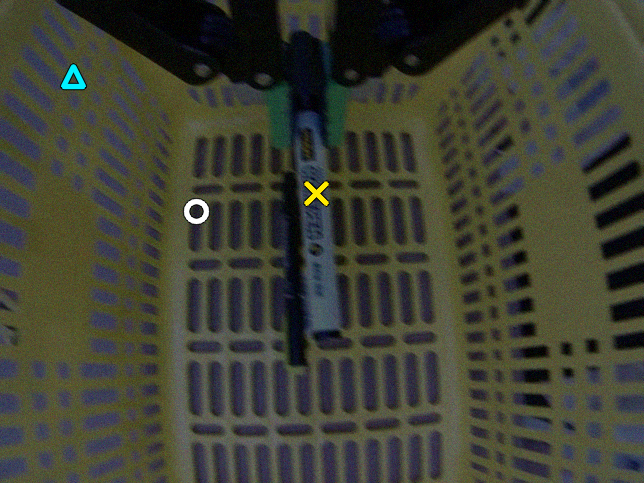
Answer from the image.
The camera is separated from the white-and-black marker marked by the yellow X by 0.129 m.
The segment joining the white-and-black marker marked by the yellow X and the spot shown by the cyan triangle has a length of 0.130 m.
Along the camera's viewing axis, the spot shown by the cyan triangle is 0.143 m out.
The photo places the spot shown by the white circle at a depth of 0.261 m.
